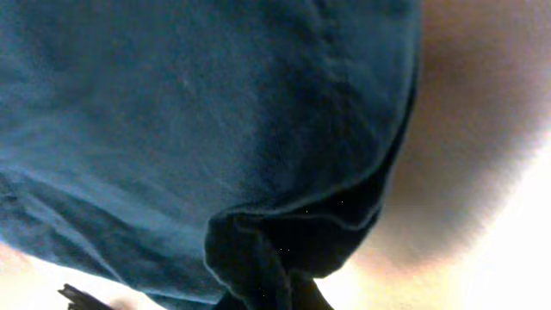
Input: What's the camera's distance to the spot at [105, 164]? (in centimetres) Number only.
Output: 16.1
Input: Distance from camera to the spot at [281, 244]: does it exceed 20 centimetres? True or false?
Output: false
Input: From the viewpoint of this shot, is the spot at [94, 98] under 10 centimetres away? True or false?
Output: false
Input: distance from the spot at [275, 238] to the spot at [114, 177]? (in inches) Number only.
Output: 4.3
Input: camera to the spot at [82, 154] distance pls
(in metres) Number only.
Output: 0.168
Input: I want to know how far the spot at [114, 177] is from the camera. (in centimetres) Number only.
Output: 16.3
